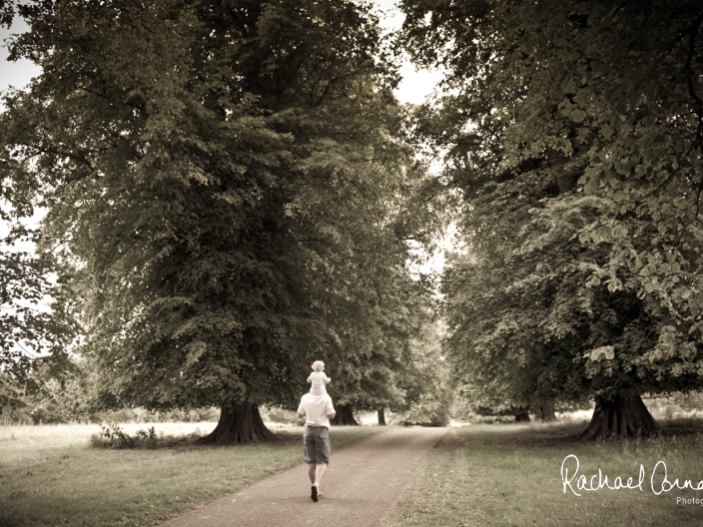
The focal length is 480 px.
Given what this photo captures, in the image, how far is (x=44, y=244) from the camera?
13034mm

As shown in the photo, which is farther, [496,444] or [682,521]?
[496,444]

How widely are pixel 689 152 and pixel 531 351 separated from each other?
34.8ft

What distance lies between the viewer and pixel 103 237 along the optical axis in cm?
1437

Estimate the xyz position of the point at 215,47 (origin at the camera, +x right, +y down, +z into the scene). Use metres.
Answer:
(-4.66, -7.40, 16.41)

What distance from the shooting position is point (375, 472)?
10293 mm

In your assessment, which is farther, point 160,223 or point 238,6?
point 238,6

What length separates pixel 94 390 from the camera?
15.8 metres

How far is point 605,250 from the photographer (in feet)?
41.6

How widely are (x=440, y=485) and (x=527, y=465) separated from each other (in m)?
2.92

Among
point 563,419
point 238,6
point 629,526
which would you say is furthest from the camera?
point 563,419

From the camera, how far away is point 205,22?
54.3 ft

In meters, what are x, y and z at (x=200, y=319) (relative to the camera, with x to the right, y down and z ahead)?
(-4.45, 1.66, 14.17)

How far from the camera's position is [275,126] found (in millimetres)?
16337

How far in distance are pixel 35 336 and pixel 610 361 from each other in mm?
12452

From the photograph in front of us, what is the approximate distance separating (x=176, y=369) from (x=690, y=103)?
13.7 metres

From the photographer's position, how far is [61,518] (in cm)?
636

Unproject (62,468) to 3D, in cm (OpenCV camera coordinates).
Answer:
(-642, 456, 1075)

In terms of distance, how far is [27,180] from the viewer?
13680mm

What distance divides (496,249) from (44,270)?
11.5 m

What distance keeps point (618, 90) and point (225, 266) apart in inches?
488

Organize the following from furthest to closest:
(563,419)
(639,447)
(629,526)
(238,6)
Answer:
(563,419), (238,6), (639,447), (629,526)

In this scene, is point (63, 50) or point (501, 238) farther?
point (501, 238)
